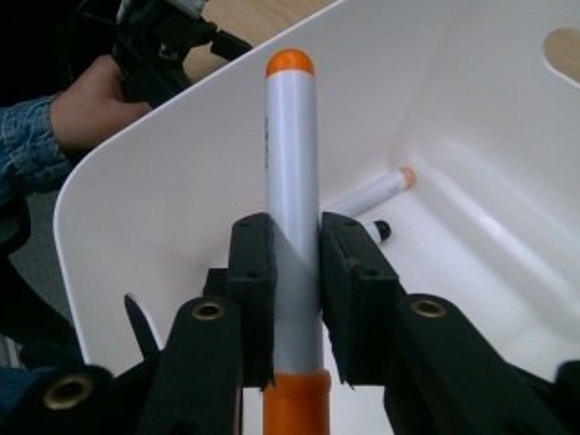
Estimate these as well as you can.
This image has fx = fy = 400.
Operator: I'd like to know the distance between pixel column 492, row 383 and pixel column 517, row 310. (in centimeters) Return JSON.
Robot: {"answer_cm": 22.1}
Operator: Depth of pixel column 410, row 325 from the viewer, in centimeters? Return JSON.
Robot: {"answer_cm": 6.5}
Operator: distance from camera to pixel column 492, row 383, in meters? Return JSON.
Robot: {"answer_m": 0.054}
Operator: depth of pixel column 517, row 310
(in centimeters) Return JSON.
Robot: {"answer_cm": 24.4}
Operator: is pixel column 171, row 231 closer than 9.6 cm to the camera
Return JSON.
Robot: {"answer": false}
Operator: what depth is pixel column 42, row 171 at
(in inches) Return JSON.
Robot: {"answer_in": 12.5}
